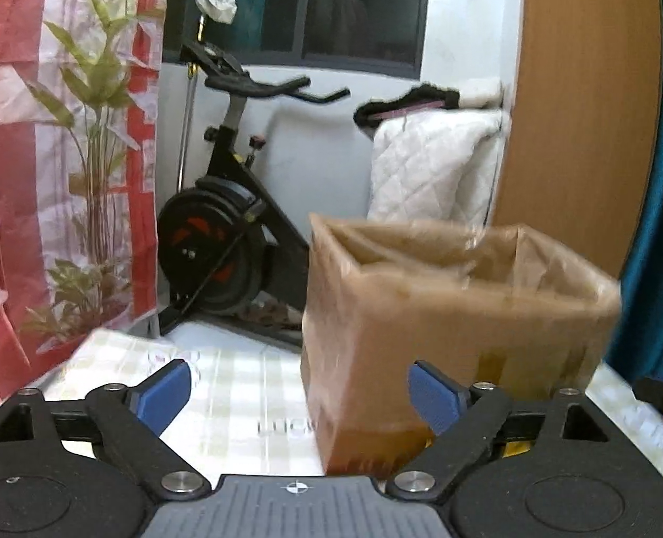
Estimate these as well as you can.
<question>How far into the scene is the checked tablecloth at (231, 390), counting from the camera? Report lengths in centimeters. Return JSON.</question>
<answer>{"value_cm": 46.7}</answer>
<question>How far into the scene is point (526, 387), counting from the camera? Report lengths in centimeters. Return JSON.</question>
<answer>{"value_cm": 33.0}</answer>
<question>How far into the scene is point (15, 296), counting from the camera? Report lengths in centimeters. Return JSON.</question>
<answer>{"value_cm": 66.3}</answer>
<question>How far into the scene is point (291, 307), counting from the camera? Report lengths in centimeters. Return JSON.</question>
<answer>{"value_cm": 136.7}</answer>
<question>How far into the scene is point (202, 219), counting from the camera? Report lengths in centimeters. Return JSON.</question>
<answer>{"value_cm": 128.9}</answer>
